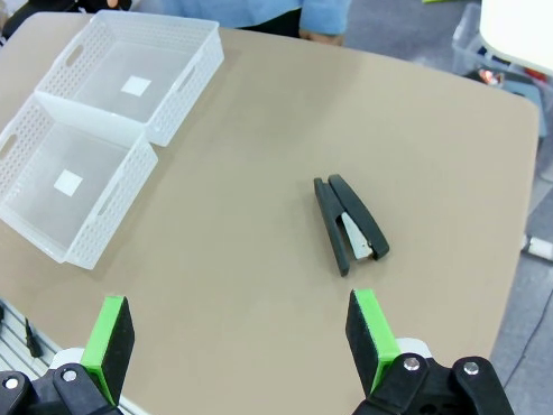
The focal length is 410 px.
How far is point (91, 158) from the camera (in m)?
0.643
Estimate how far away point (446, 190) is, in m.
0.464
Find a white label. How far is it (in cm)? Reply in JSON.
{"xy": [67, 184], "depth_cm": 63.4}
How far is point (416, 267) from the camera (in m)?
0.435
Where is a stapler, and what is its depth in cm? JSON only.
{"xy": [341, 206], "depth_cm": 46.8}
